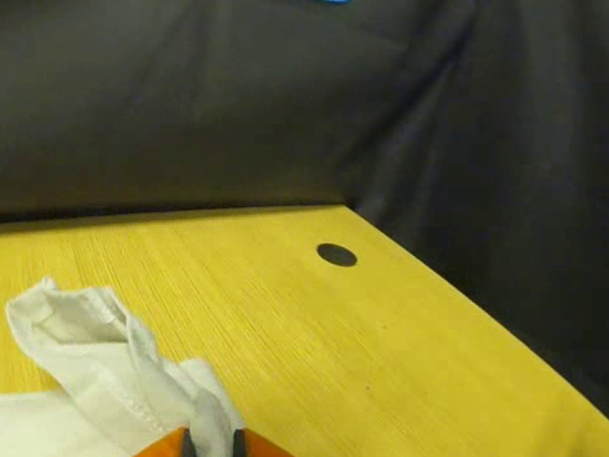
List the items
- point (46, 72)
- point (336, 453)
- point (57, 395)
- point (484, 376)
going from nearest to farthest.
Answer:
point (57, 395)
point (336, 453)
point (46, 72)
point (484, 376)

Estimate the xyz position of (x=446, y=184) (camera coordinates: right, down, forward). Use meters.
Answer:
(0.249, -0.089, 0.689)

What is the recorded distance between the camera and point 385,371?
336mm

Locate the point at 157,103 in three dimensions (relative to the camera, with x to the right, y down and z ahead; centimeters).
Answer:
(-13.9, -14.4, 37.4)

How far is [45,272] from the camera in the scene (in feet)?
1.005

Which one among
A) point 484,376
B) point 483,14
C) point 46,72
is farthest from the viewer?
point 483,14

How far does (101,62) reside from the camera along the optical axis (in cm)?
31.5

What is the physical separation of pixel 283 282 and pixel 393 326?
124mm

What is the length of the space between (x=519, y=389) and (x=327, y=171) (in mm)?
398

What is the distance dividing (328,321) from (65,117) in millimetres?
330

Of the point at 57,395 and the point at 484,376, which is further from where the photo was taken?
the point at 484,376

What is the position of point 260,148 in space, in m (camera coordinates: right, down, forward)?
(-0.050, -0.109, 0.483)

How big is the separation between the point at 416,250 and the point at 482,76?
1.205 feet

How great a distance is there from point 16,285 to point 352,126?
456 mm

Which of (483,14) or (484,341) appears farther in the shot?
(483,14)

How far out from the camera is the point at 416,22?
509 millimetres

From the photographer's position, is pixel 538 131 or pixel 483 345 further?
pixel 538 131

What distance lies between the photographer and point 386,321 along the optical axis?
0.409 metres

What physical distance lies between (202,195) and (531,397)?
457 millimetres

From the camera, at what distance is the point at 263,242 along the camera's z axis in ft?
1.563

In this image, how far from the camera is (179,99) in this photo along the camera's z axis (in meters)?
0.386

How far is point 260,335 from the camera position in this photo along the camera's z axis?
0.329 metres

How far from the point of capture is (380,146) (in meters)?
0.603
